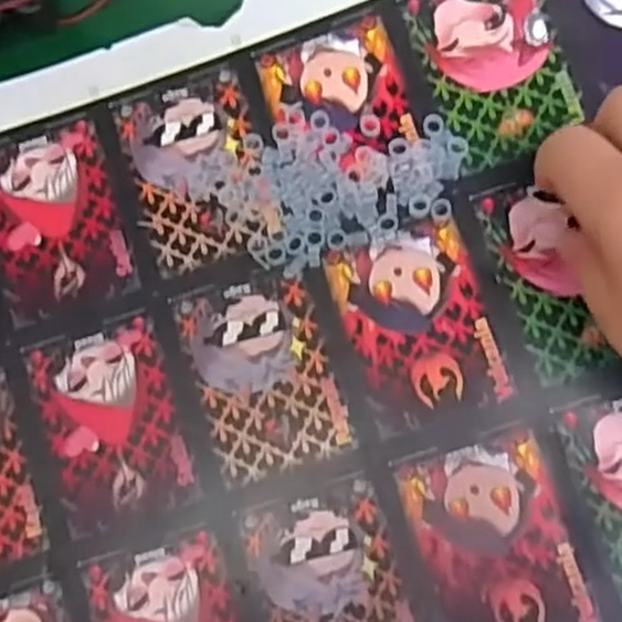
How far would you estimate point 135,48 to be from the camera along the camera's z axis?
1.137 feet

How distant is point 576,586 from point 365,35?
0.784 ft

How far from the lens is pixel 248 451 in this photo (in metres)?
0.329

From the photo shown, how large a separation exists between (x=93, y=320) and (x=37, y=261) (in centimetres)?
3.7

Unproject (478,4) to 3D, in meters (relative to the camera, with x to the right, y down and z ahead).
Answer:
(0.071, -0.130, 0.335)

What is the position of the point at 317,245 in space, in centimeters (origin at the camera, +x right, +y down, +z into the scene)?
(0.3, -2.8, 33.2)

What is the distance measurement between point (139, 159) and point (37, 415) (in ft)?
0.386

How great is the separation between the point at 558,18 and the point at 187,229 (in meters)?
0.180

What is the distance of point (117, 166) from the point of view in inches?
13.60

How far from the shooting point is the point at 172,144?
34.4 centimetres

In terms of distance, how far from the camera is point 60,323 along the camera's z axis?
1.111 ft

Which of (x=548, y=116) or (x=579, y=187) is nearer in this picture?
(x=579, y=187)

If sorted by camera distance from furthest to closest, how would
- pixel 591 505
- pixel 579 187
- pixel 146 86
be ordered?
pixel 146 86, pixel 591 505, pixel 579 187

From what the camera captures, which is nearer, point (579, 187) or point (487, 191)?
point (579, 187)

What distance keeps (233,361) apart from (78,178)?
106 mm

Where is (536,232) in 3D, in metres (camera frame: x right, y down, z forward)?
(0.092, -0.032, 0.326)

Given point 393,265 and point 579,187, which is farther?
point 393,265

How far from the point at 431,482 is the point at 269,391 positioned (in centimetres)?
7.5

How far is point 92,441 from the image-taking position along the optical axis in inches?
13.11

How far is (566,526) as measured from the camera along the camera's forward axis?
0.314m

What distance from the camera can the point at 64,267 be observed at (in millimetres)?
341

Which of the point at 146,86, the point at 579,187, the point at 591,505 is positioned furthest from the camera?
the point at 146,86

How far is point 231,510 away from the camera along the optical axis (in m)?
0.327
